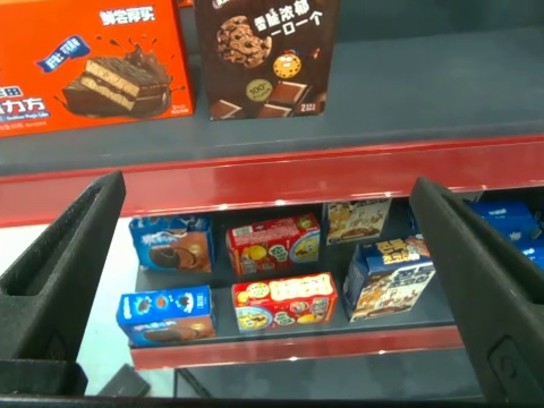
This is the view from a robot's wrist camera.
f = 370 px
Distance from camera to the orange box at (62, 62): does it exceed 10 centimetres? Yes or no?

yes

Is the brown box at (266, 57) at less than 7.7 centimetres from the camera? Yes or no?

no

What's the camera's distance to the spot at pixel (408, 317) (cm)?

roughly 43 centimetres

